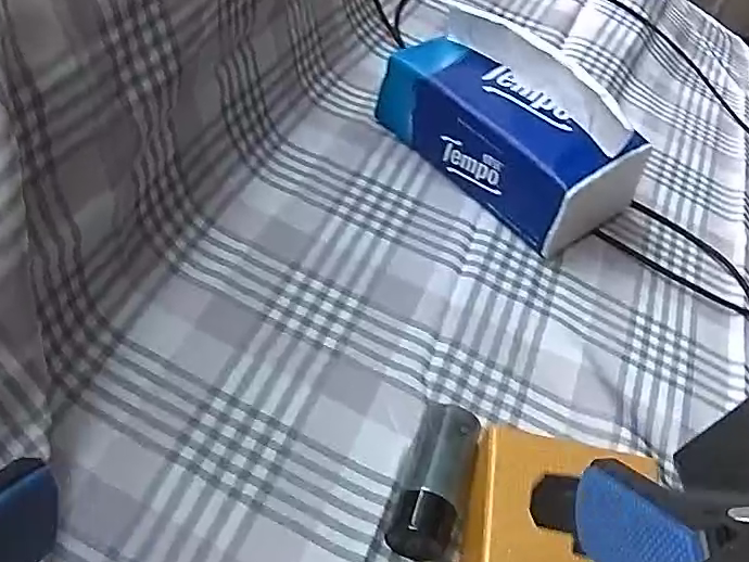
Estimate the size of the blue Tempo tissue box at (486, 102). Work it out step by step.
True size ≈ 17.5 cm
Opposite edges: (413, 43), (620, 209)
Size in the image = √((620 − 413)² + (209 − 43)²) = 265 px
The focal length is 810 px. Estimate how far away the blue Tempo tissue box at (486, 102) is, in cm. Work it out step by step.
Depth = focal length × true size ÷ size in the image = 810 × 17.5 ÷ 265 = 53.5 cm
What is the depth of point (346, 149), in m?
0.535
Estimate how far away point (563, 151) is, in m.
0.468
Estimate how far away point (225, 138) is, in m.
0.481
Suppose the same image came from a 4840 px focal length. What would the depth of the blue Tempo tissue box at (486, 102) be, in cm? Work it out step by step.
Depth = focal length × true size ÷ size in the image = 4840 × 17.5 ÷ 265 = 319.6 cm
